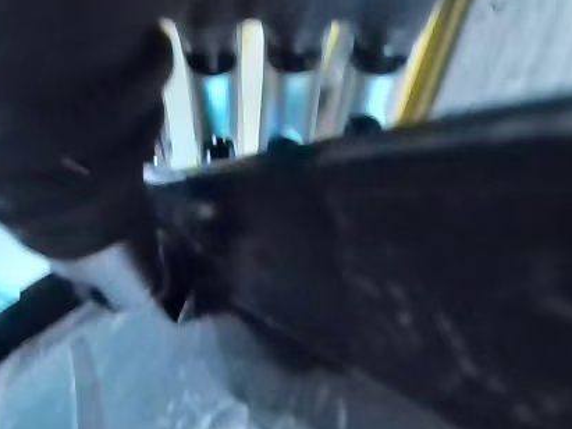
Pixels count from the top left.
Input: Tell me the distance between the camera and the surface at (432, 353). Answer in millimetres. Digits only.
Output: 68
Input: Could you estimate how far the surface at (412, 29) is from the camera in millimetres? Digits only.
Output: 93
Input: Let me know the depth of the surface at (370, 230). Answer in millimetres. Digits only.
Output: 62
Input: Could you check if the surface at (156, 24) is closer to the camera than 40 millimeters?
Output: no
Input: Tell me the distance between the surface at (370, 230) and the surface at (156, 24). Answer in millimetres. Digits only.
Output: 42
